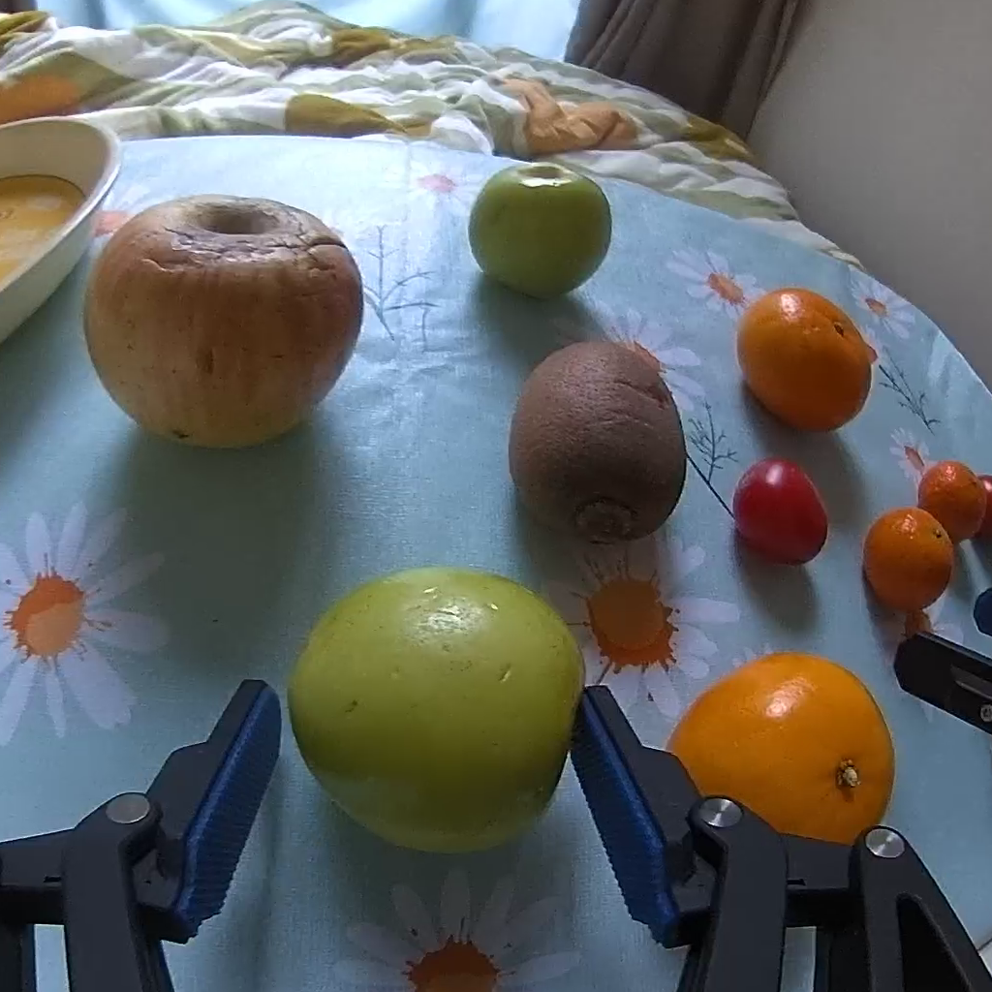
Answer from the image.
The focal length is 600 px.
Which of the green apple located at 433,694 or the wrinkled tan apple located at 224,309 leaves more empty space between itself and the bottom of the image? the wrinkled tan apple
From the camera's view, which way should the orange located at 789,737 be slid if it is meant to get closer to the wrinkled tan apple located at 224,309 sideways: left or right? left
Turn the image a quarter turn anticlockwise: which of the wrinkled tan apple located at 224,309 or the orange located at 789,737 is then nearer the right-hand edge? the orange
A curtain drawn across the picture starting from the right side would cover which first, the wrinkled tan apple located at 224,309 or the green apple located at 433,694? the green apple
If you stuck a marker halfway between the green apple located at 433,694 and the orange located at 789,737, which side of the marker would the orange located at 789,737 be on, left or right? right
